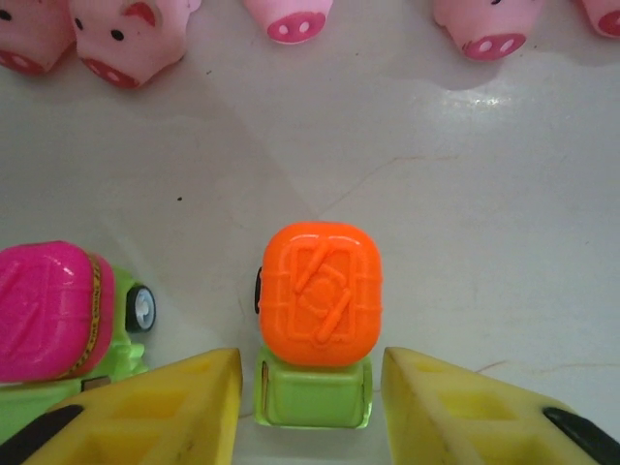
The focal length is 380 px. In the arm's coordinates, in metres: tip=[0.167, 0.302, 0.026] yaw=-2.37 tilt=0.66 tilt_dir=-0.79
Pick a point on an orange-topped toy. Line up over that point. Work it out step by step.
Orange-topped toy: pixel (320, 291)
Spot straight below the gripper: (313, 368)
Gap right in the image ~ 0.002 m
Gap up in the image ~ 0.018 m
Image right, in the arm's axes = (cos(yaw), sin(yaw)) = (cos(-2.37), sin(-2.37)) = (-0.717, -0.697)
Image up, in the arm's axes = (-sin(yaw), cos(yaw)) = (0.697, -0.717)
Move = gap right * image right + gap up * image up = 0.002 * (-0.717, -0.697) + 0.018 * (0.697, -0.717) = (0.011, -0.014) m
New position = tip + move = (0.167, 0.302) + (0.011, -0.014) = (0.178, 0.288) m
Distance to move = sqrt(0.011**2 + (-0.014)**2) = 0.018 m
Already lined up (within 0.02 m)? 0.018 < 0.02, so yes
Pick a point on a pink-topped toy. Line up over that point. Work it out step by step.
Pink-topped toy: pixel (48, 310)
Spot straight below the gripper: (313, 368)
Gap right in the image ~ -0.054 m
Gap up in the image ~ 0.013 m
Image right, in the arm's axes = (cos(yaw), sin(yaw)) = (cos(-2.37), sin(-2.37)) = (-0.717, -0.697)
Image up, in the arm's axes = (-sin(yaw), cos(yaw)) = (0.697, -0.717)
Move = gap right * image right + gap up * image up = -0.054 * (-0.717, -0.697) + 0.013 * (0.697, -0.717) = (0.048, 0.028) m
New position = tip + move = (0.167, 0.302) + (0.048, 0.028) = (0.215, 0.330) m
Distance to move = sqrt(0.048**2 + 0.028**2) = 0.056 m
Already lined up (within 0.02 m)? 0.056 >= 0.02, so no
